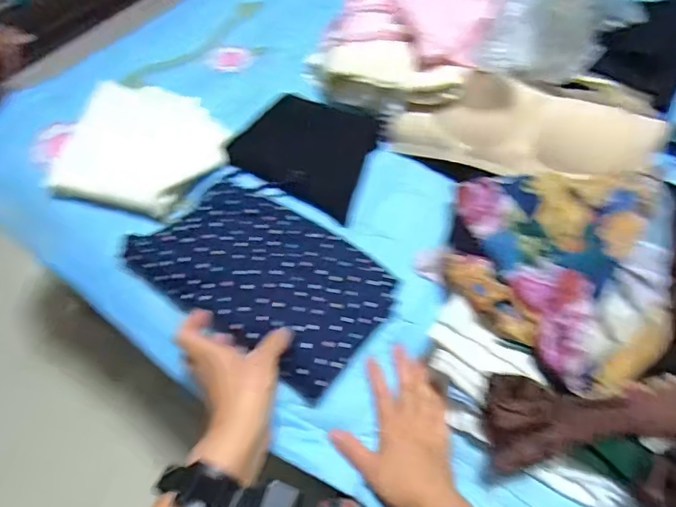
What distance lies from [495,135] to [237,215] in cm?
35.5

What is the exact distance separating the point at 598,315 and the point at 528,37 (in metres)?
0.365

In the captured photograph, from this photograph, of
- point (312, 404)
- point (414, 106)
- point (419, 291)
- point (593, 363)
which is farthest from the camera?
point (414, 106)

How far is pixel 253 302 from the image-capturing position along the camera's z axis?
1.684 ft

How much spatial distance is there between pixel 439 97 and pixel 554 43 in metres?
0.154

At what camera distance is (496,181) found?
22.91 inches

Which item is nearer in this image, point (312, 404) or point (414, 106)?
point (312, 404)

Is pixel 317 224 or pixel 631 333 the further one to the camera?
pixel 317 224

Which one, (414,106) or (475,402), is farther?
(414,106)

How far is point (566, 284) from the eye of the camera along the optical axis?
0.469 meters

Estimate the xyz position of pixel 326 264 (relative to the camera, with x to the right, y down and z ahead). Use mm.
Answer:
(-14, 13, 546)

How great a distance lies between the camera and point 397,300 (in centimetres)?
56.2

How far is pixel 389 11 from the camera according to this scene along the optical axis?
0.669 m

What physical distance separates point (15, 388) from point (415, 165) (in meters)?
1.030

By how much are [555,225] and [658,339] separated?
5.61 inches

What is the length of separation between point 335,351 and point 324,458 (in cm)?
10.9

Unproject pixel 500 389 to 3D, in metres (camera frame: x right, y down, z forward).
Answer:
(0.157, 0.132, 0.456)

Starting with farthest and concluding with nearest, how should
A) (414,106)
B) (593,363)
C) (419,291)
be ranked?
(414,106) > (419,291) > (593,363)

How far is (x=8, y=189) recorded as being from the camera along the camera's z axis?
26.26 inches

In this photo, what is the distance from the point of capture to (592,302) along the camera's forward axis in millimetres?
456

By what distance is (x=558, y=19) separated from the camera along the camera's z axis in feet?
1.934

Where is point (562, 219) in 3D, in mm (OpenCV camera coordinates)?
(237, -36, 498)

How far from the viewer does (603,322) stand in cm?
44.7
